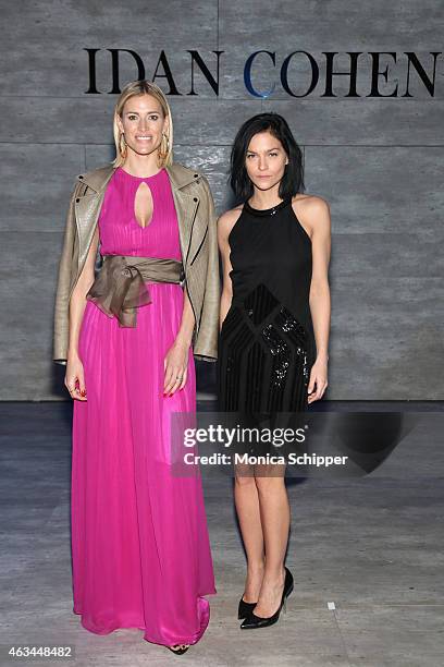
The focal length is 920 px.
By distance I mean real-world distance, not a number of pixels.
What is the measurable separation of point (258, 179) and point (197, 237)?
0.30 meters

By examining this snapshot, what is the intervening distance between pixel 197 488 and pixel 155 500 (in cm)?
17

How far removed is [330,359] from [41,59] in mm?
3410

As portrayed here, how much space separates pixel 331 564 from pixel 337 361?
375 centimetres

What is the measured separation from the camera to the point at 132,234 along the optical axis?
3.19 m

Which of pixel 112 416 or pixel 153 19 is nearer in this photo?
pixel 112 416

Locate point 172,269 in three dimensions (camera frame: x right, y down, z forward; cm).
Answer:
(-17, -22, 325)

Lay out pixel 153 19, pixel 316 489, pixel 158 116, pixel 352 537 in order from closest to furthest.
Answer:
pixel 158 116, pixel 352 537, pixel 316 489, pixel 153 19

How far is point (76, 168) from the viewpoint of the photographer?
7551 millimetres

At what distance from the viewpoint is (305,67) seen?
24.6 ft

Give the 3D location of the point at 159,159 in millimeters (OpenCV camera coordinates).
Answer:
(-221, -614, 3250)

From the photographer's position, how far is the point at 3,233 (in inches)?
299

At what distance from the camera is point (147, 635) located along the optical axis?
331 cm

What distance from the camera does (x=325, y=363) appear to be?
11.0ft

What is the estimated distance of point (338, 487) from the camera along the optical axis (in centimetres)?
541

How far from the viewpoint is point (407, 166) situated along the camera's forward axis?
7.62 meters

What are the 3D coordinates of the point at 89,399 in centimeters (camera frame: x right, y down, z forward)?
(-47, 23, 328)

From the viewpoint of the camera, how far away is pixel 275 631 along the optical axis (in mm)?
3416

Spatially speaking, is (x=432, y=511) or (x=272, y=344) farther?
(x=432, y=511)

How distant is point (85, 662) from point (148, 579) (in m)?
0.35

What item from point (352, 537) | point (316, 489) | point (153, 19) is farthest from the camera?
point (153, 19)

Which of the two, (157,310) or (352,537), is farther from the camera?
(352,537)

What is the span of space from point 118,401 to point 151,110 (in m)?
1.02
